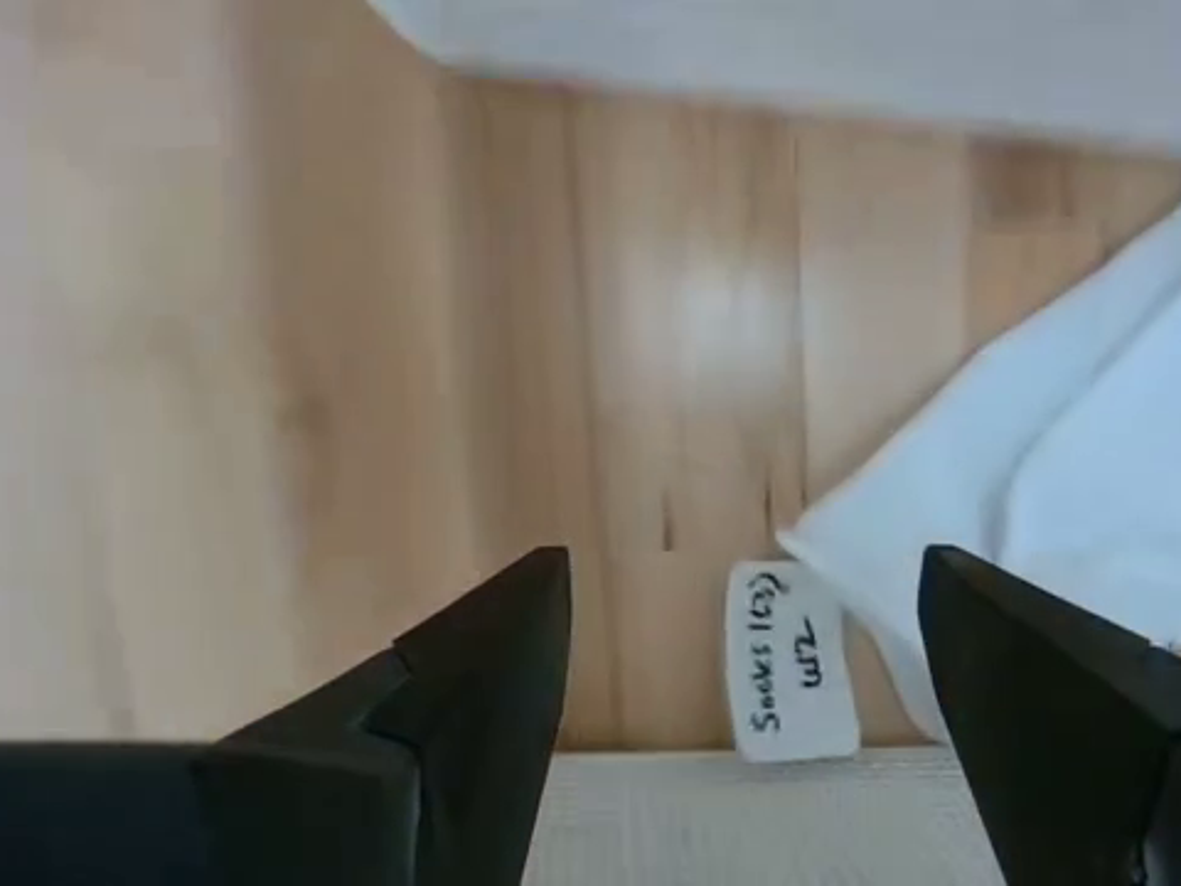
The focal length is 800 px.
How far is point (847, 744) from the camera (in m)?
0.202
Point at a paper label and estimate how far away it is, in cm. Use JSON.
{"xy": [793, 663], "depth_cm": 19.9}
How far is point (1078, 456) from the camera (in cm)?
21.0
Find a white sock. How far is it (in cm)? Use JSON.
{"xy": [1150, 468], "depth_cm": 21.3}
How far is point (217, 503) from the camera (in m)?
0.187
